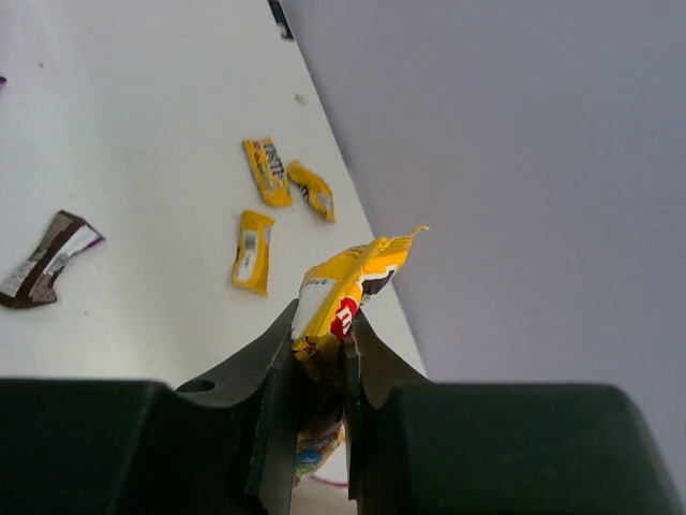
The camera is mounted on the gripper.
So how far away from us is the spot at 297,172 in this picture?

0.750 m

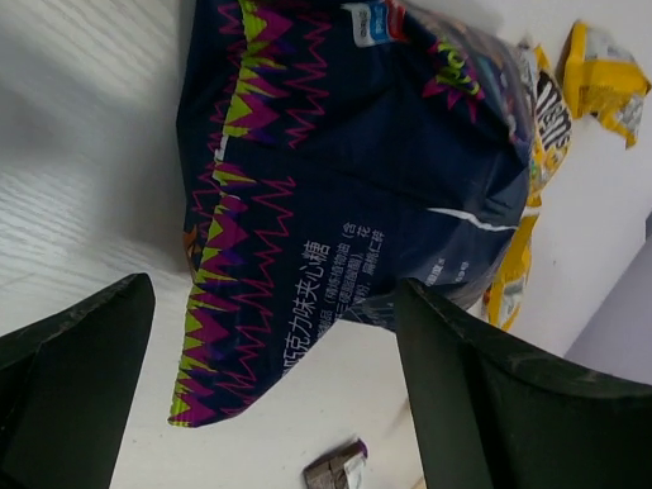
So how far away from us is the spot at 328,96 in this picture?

0.163 m

